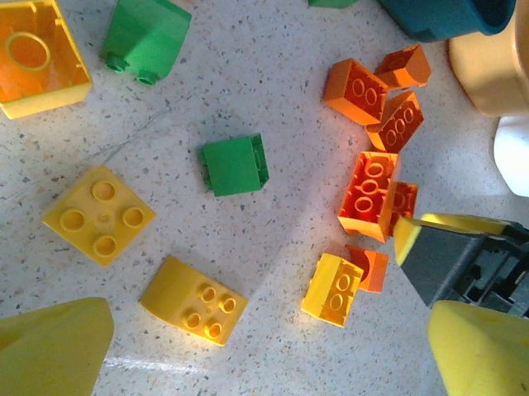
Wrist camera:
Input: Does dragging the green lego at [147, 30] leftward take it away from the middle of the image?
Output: Yes.
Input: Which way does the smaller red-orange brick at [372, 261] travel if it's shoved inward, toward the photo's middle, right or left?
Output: Left.
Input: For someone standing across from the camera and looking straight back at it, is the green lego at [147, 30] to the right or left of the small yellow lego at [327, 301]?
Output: Right.
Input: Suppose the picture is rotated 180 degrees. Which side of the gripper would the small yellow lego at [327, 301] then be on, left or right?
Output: Left.
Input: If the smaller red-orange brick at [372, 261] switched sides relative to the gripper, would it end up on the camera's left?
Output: Yes.
